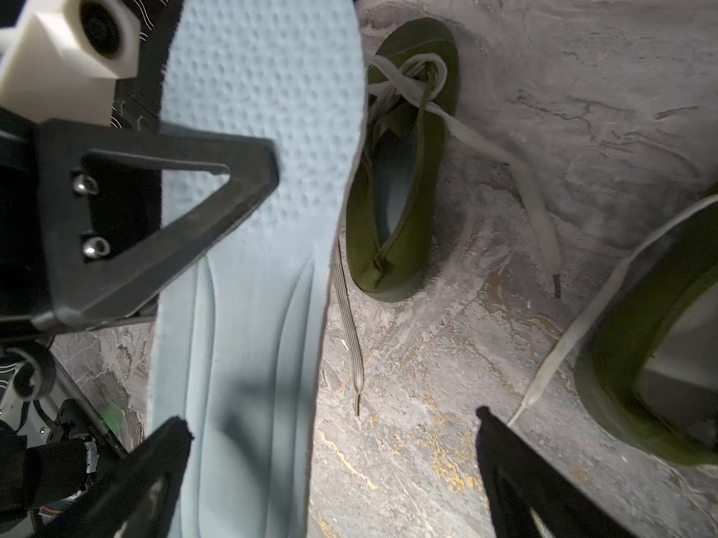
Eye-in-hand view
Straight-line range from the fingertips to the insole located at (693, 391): 23.1 cm.
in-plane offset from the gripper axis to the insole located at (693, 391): Right 21.4 cm, down 5.6 cm.
